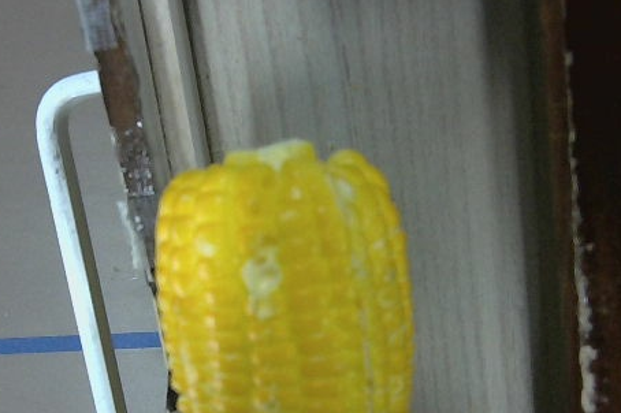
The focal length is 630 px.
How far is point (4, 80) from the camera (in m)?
0.36
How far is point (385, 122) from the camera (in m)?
0.20
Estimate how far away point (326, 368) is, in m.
0.11
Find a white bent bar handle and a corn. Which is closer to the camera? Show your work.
White bent bar handle: pixel (64, 101), depth ≈ 21.5 cm
Corn: pixel (286, 307), depth ≈ 10.8 cm
Compare the depths: 10.8 < 21.5
Answer: corn
